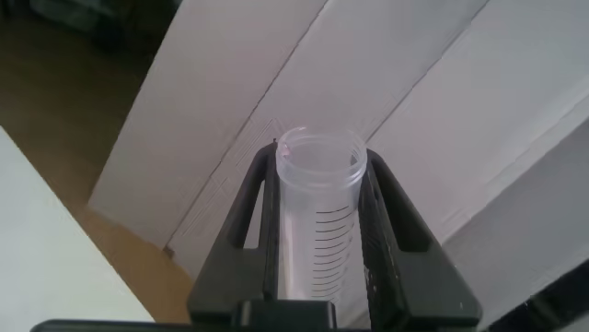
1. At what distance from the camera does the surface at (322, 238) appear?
4.8 in
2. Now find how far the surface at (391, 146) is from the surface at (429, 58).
10.8 in
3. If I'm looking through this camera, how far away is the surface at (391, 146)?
33.1 in
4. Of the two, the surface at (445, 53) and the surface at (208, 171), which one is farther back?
the surface at (208, 171)
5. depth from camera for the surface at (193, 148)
47.1 in
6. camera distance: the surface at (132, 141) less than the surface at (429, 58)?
no
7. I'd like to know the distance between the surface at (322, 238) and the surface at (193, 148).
45.5 in
